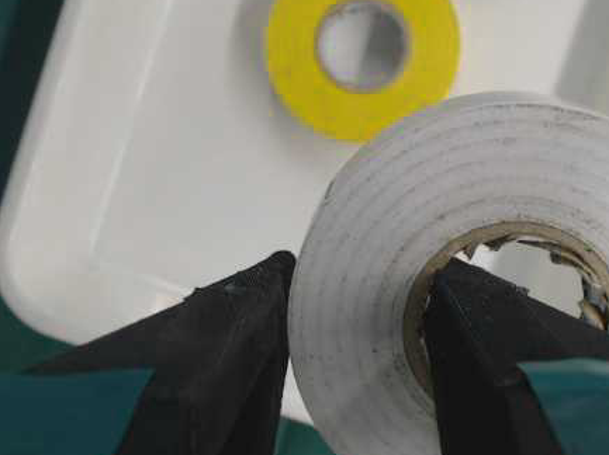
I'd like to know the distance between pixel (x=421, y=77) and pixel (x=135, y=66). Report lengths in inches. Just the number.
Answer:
4.6
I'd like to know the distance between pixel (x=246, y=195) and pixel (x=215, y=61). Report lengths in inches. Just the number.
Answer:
2.2
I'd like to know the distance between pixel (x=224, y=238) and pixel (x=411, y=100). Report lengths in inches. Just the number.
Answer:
3.8
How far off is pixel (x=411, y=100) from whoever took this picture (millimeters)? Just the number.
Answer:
347
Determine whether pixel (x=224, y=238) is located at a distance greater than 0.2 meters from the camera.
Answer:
Yes.
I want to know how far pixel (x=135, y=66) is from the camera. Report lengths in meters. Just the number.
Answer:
0.371
